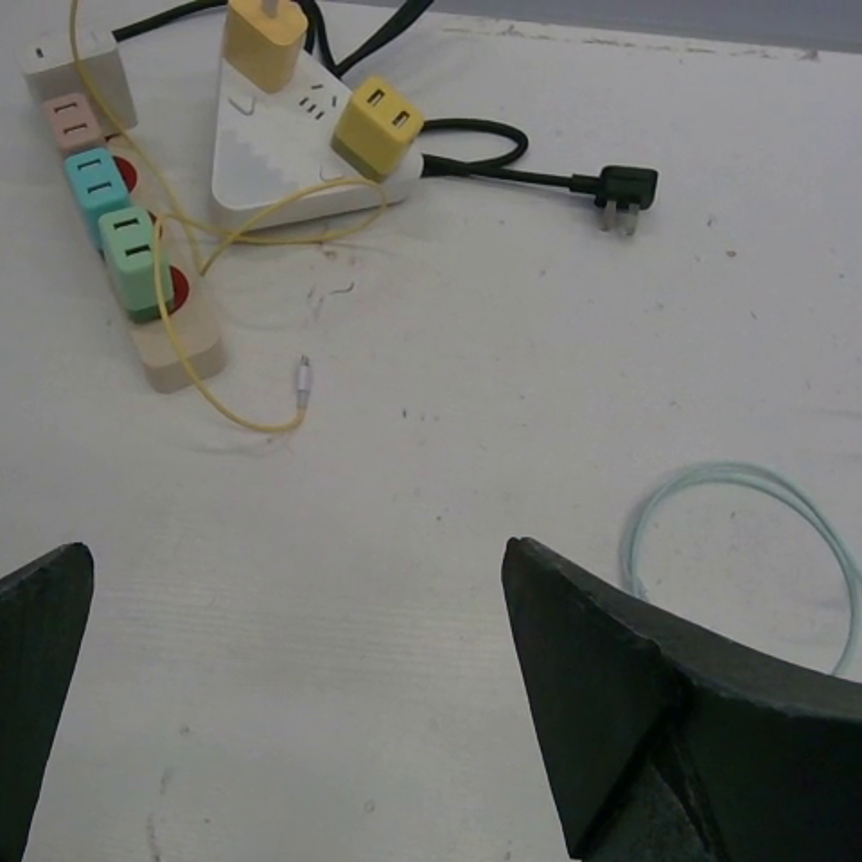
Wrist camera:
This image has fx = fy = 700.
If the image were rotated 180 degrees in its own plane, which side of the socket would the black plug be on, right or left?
left
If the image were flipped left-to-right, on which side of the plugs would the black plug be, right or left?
left
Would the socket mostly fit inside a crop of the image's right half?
no
